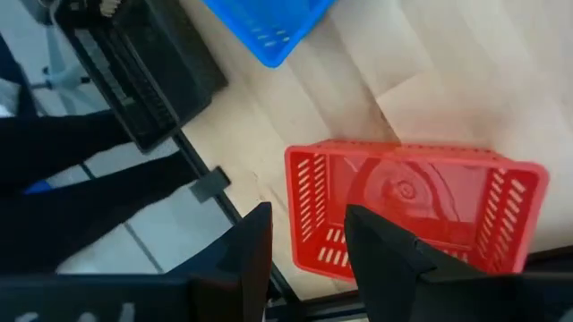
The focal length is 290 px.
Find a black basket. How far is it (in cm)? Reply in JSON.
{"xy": [158, 77], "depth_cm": 31.4}
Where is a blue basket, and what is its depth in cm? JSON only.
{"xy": [269, 23], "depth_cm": 23.4}
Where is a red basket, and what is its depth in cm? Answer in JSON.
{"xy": [458, 193], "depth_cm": 23.2}
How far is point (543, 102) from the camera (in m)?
0.195
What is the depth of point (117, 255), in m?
1.769
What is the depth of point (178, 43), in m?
0.243
